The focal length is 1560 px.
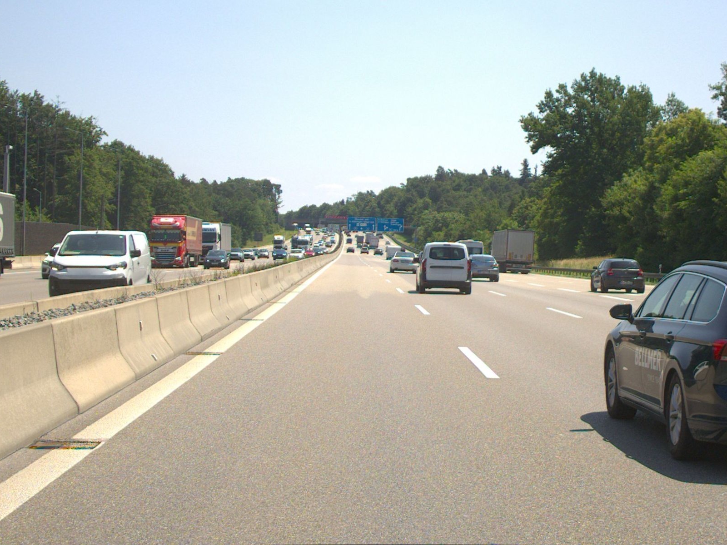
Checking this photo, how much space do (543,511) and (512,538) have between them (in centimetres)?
92

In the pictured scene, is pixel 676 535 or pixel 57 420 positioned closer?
pixel 676 535

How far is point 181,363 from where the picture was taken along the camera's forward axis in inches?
780

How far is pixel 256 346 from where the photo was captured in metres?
23.4

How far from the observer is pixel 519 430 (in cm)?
1321

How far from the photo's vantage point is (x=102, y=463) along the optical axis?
1099 cm

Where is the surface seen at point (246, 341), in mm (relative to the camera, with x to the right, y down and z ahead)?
(-1838, 1077, 24620)

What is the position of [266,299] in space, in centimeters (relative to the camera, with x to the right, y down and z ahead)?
(-230, 66, 3719)

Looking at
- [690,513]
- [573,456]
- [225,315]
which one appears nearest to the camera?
[690,513]

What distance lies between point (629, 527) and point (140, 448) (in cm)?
439

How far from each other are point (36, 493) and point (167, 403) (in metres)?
5.33

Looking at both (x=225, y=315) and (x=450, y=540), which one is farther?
(x=225, y=315)

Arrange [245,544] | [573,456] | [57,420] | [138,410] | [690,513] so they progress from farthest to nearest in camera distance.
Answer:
[138,410]
[57,420]
[573,456]
[690,513]
[245,544]

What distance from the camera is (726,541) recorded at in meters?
8.26

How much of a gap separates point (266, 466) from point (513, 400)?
17.6 ft

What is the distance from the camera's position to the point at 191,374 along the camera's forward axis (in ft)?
60.2

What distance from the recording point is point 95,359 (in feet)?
49.1

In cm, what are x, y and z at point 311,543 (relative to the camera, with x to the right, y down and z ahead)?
(-27, 142, 819)

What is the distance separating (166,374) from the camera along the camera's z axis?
18356 mm

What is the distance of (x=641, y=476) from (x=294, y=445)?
2841 millimetres

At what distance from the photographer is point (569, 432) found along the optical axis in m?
13.2

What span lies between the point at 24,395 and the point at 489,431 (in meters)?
3.86

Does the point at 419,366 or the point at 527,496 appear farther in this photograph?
the point at 419,366
